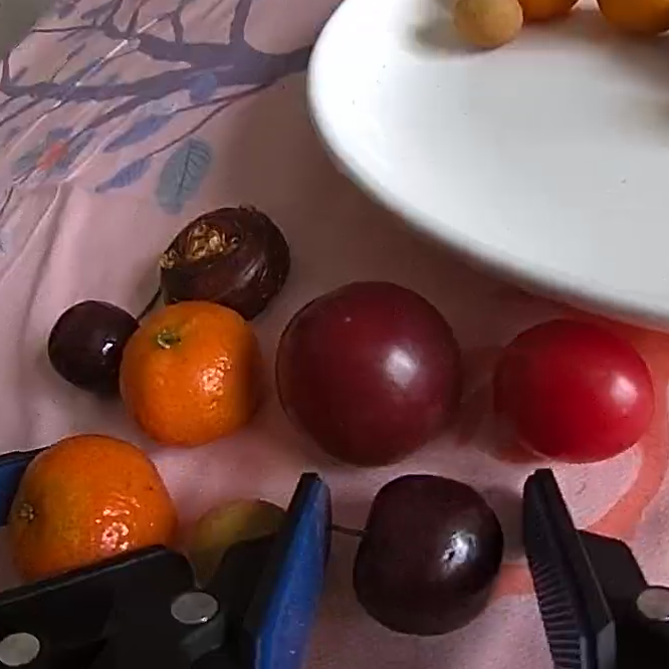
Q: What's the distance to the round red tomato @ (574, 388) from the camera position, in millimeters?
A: Looks like 114 mm.
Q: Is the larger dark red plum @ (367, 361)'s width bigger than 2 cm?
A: yes
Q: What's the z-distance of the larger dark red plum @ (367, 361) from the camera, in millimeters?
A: About 117 mm from the camera.
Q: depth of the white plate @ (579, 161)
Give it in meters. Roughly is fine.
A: It's 0.17 m away.
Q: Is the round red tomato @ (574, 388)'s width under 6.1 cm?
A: yes
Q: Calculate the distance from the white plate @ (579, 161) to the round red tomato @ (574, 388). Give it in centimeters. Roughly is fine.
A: About 8 cm, straight-line.
